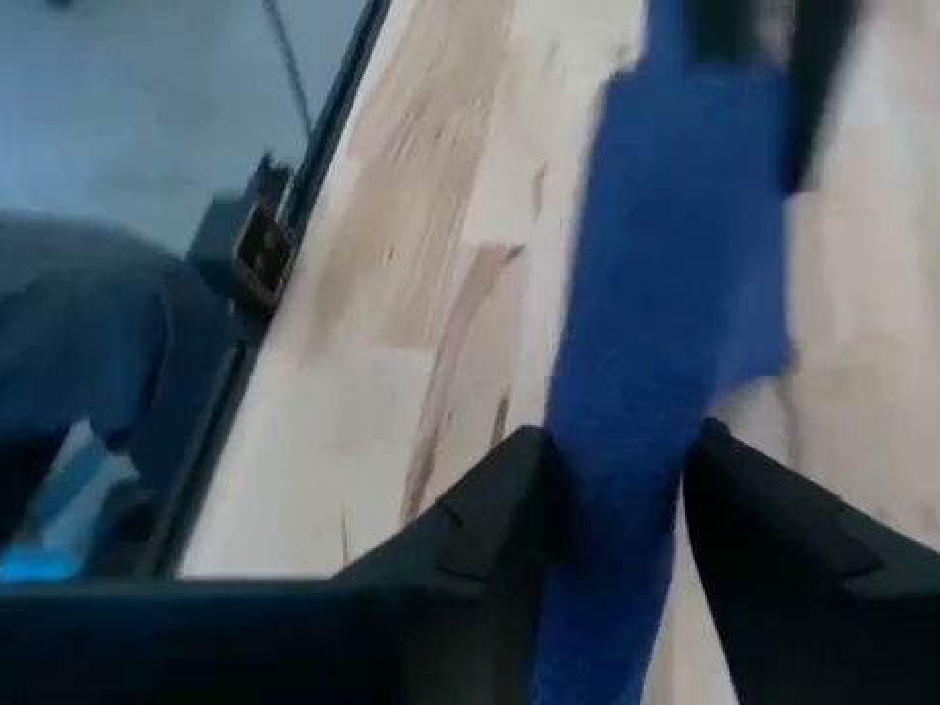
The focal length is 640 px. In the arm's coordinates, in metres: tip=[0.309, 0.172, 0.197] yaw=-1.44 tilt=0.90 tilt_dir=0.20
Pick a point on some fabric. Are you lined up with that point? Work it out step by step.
Fabric: at (674, 324)
Spot straight below the gripper: (618, 455)
Gap right in the picture ≈ 0.008 m
Gap up in the picture ≈ 0.007 m
Picture right, in the arm's axes = (cos(yaw), sin(yaw)) = (cos(-1.44), sin(-1.44)) = (0.130, -0.991)
Picture up, in the arm's axes = (-sin(yaw), cos(yaw)) = (0.991, 0.130)
Move = gap right × picture right + gap up × picture up = 0.008 × (0.130, -0.991) + 0.007 × (0.991, 0.130) = (0.008, -0.007) m
Goal = tip + move = (0.309, 0.172) + (0.008, -0.007) = (0.317, 0.165) m
Distance to move = √(0.008² + (-0.007)²) = 0.011 m
Lined up (within 0.02 m)? 0.011 < 0.02, so yes
